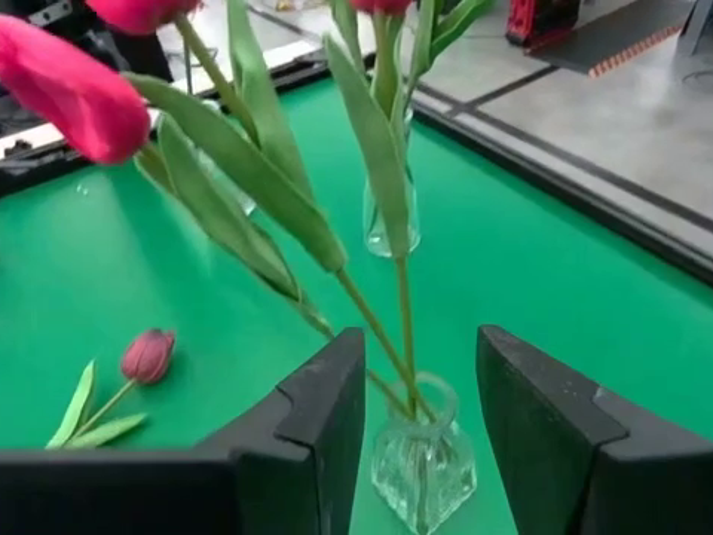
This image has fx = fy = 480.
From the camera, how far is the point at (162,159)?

Roughly 150 mm.

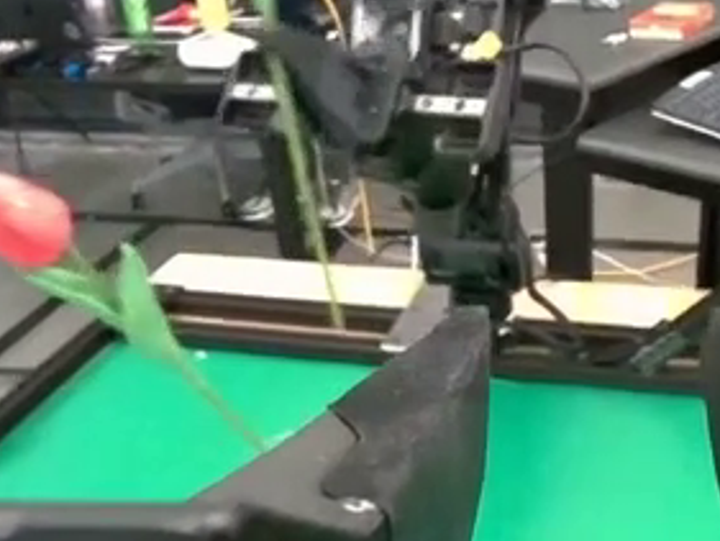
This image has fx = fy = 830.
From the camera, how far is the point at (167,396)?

Roughly 769 mm.

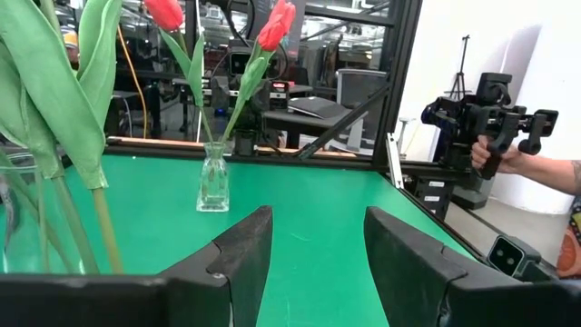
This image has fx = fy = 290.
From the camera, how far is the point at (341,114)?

Roughly 1262 mm.

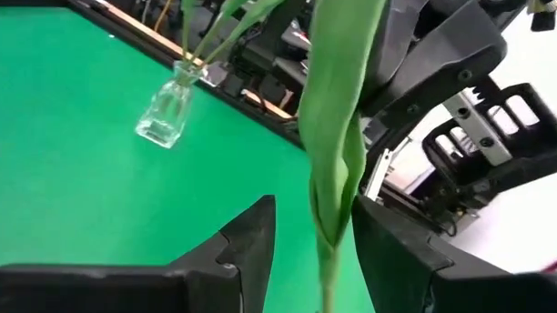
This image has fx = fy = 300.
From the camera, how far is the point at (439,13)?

Roughly 119 mm.

